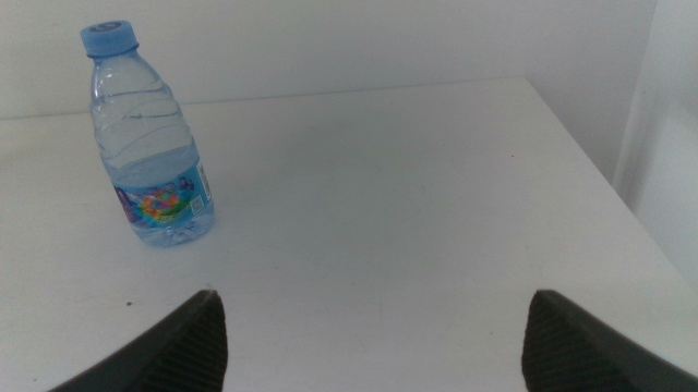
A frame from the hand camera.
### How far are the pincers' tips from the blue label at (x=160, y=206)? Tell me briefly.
The blue label at (x=160, y=206) is 27.8cm away.

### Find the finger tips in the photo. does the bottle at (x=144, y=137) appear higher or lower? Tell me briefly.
In the photo, the bottle at (x=144, y=137) appears higher than the finger tips.

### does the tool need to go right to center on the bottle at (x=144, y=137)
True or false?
false

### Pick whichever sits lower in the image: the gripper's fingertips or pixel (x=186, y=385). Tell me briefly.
Pixel (x=186, y=385) is lower in the image.

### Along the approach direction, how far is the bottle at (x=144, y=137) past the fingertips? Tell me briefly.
Approximately 22.5cm.

